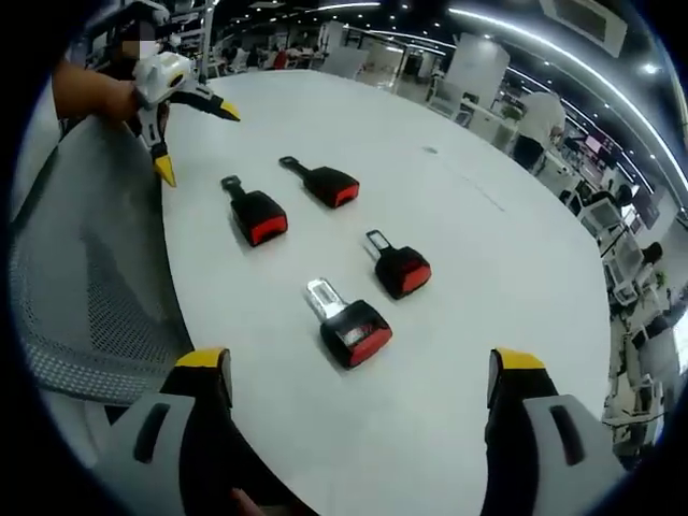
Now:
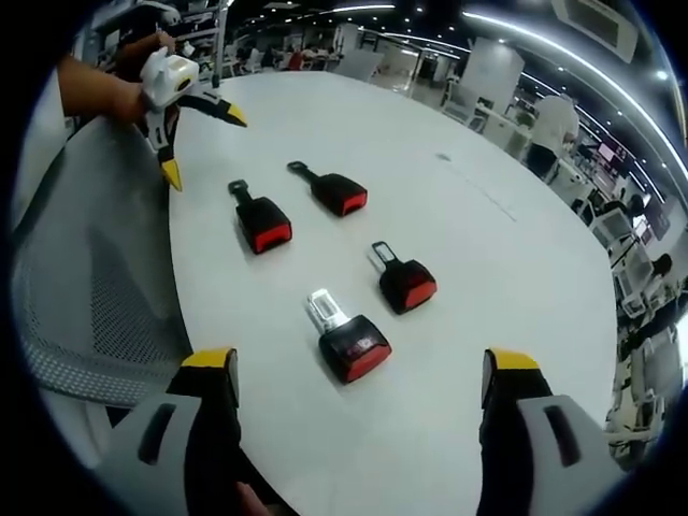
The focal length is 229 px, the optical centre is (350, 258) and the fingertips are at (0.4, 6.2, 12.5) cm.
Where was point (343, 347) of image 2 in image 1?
[345, 333]
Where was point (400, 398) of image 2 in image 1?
[402, 382]
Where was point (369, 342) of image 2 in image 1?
[370, 326]
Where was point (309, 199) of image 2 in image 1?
[301, 192]
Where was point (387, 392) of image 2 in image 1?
[389, 377]
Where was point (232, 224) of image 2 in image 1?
[227, 218]
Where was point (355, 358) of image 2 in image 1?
[357, 342]
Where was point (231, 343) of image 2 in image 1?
[227, 340]
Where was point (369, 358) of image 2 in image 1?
[371, 342]
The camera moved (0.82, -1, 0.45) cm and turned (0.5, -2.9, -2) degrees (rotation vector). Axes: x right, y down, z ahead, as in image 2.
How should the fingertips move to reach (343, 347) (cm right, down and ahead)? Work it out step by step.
Match in image 1: (345, 333)
Lens distortion: too large to triangulate
Depth by eye ≈ 17.5 cm
Right of the camera ≈ -0.6 cm
Down from the camera ≈ 7.2 cm
Offset = (right, down, depth) − fingertips = (-0.6, 7.2, 17.5) − (0.4, 6.2, 12.5) = (-1.0, 1.0, 5.0) cm
Is that point where the fingertips would close? no
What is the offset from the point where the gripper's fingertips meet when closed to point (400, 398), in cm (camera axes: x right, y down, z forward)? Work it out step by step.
Match in image 1: (402, 382)
Lens distortion: too large to triangulate
Depth by eye ≈ 17.6 cm
Right of the camera ≈ 4.5 cm
Down from the camera ≈ 12.7 cm
Offset = (right, down, depth) − fingertips = (4.5, 12.7, 17.6) − (0.4, 6.2, 12.5) = (4.1, 6.5, 5.1) cm
Is that point where the fingertips would close? no
